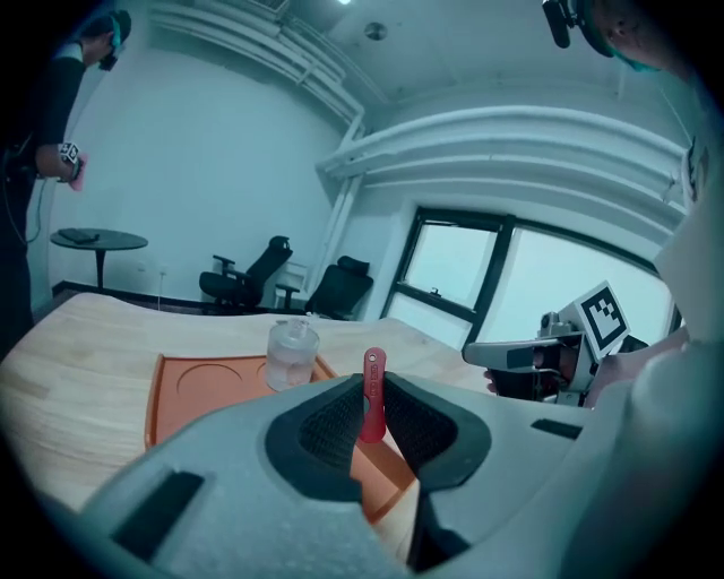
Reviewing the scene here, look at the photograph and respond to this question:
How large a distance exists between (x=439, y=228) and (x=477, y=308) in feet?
2.84

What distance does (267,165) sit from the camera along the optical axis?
1458 mm

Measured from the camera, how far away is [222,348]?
0.943 feet

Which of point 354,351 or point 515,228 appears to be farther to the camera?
point 515,228

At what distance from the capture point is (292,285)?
6.903 ft

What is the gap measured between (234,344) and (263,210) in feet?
5.97

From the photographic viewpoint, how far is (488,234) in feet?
4.15

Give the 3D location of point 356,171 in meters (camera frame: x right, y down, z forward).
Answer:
(-0.106, -1.327, 1.689)

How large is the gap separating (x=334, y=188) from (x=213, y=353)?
2.35 meters

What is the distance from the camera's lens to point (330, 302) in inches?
61.02

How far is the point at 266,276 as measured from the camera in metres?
1.51

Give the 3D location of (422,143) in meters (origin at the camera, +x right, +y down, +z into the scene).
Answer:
(0.430, -1.128, 1.040)

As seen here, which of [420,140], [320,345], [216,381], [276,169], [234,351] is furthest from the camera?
[276,169]

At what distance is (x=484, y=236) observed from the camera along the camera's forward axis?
4.219 feet

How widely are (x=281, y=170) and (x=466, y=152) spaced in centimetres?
183.1

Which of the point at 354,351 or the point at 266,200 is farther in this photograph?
the point at 266,200

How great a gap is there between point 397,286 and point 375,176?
131.6 centimetres

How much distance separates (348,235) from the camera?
2023mm

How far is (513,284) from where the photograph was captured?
110.1cm

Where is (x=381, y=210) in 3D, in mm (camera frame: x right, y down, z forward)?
(164, -842, 1725)

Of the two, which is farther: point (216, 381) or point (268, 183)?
point (268, 183)

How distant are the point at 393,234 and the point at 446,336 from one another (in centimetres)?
106.7

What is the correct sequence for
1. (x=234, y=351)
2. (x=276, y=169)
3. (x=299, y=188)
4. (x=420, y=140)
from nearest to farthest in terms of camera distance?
(x=234, y=351) → (x=420, y=140) → (x=276, y=169) → (x=299, y=188)
